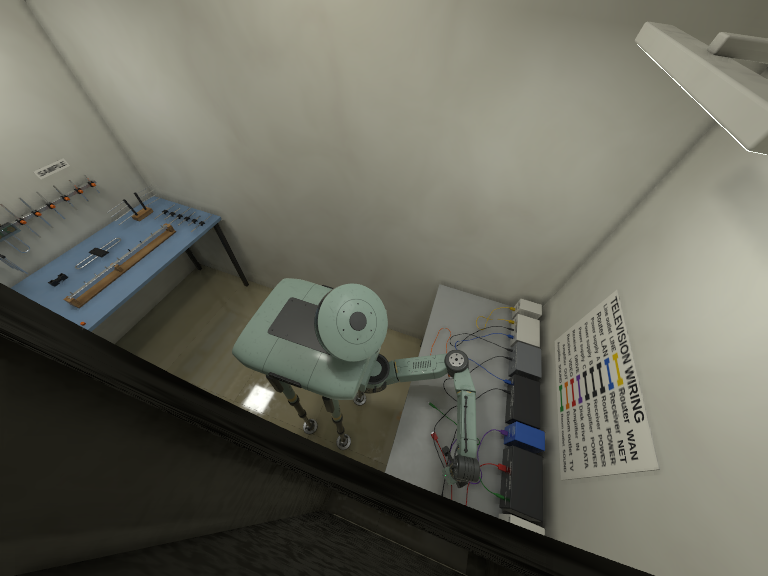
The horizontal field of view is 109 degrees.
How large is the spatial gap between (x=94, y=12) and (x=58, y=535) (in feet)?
6.67

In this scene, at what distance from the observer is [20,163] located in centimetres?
143.3

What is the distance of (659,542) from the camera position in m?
0.63

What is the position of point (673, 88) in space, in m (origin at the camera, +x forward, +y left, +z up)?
(0.819, -0.856, 0.590)

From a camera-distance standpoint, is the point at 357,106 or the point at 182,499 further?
the point at 357,106

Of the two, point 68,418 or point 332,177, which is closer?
point 68,418

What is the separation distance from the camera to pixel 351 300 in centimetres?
86.5

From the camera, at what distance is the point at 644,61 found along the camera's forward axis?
799 millimetres

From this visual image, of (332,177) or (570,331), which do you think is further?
(332,177)

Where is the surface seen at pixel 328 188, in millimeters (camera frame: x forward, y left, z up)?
(1515, 303, 544)

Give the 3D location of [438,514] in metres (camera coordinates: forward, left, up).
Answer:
(0.029, -0.006, -0.024)

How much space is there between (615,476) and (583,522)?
0.651ft

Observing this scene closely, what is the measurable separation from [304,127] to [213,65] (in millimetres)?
451

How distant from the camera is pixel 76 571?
0.622ft

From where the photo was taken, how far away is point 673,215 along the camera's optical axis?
0.89m

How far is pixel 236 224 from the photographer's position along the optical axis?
6.695 feet

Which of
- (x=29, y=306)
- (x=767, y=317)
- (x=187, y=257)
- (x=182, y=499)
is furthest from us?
(x=187, y=257)

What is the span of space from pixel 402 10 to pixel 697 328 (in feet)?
4.09

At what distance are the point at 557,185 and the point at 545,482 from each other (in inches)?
46.74

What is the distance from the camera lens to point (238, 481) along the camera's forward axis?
1.350ft

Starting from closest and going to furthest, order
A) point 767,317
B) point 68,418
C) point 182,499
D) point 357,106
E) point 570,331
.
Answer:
point 68,418 < point 182,499 < point 767,317 < point 357,106 < point 570,331

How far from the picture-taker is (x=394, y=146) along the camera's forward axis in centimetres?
122.3

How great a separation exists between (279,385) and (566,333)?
1.30 meters
